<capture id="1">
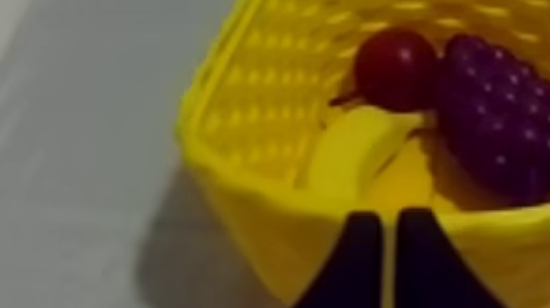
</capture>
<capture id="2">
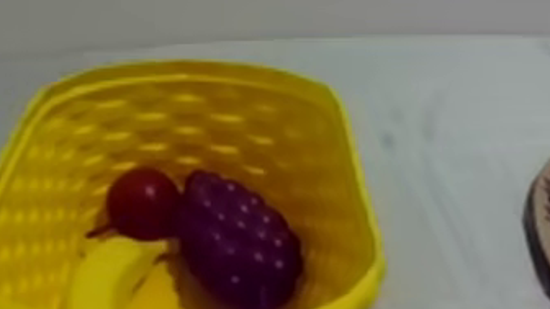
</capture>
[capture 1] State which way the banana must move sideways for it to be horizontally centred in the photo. left
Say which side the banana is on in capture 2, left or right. left
